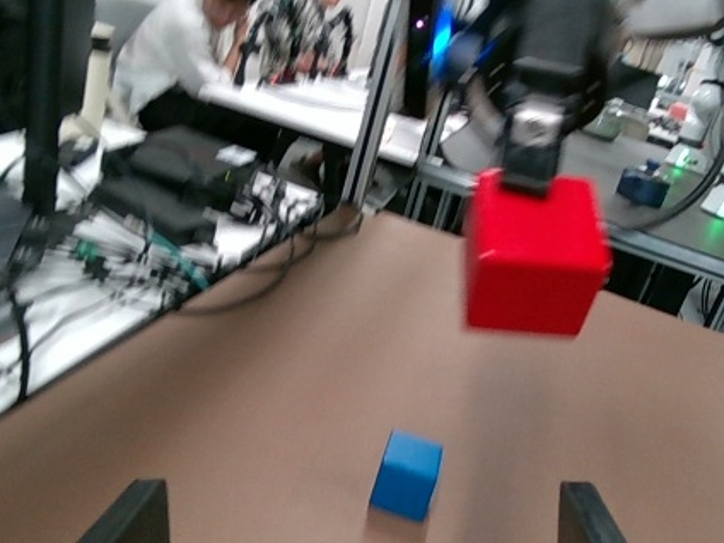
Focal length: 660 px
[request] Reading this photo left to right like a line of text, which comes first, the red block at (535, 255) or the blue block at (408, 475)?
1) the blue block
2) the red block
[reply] 1)
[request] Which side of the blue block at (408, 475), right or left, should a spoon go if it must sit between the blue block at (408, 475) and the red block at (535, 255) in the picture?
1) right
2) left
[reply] 1)
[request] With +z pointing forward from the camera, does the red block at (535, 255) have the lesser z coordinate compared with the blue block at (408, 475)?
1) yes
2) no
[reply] 1)
